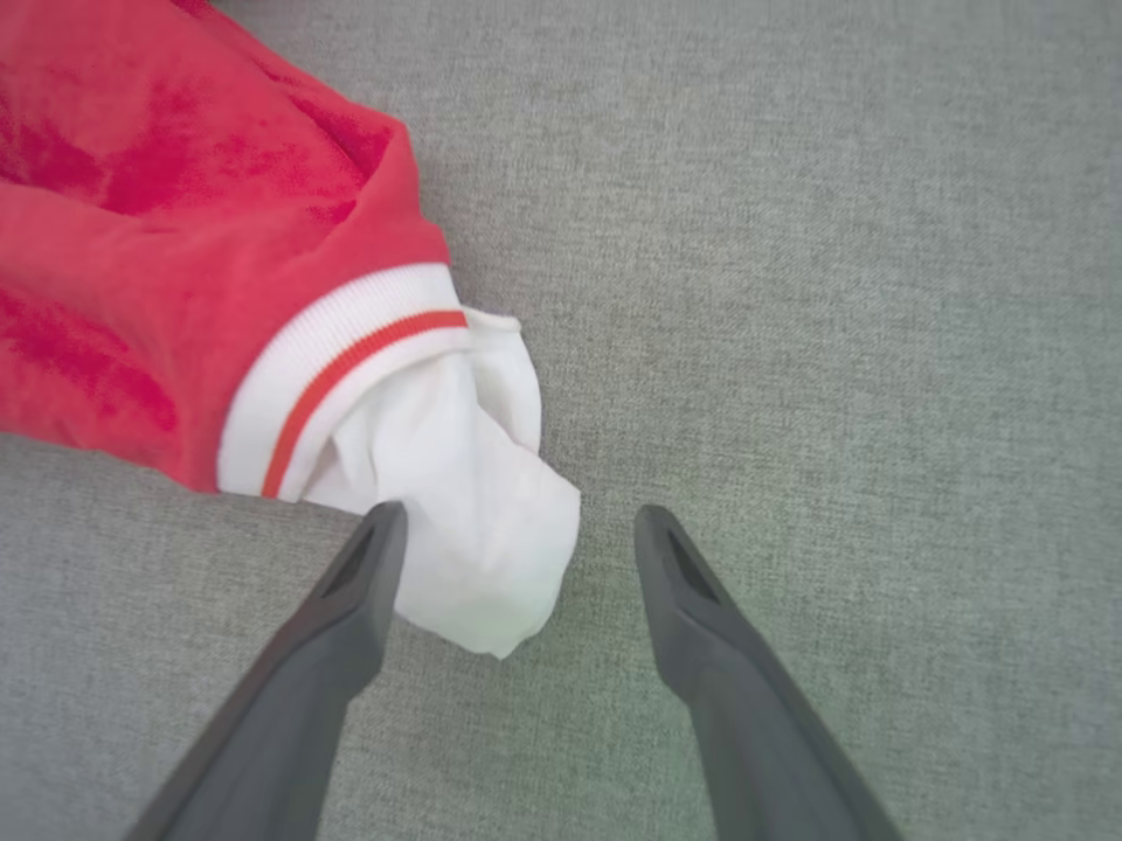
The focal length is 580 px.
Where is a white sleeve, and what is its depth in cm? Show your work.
Position in the image: (431, 447)
Opposite edges: (385, 380), (559, 588)
Size in the image = √((559 - 385)² + (588 - 380)²) = 271 px
Actual size ≈ 5.2 cm
Distance = focal length · actual size / size in the image = 580 · 5.2 / 271 = 11.1 cm
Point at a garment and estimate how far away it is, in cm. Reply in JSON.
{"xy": [109, 258], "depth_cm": 10.8}
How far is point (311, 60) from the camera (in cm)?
17.2
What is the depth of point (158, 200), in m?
0.14
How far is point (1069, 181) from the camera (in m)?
0.14
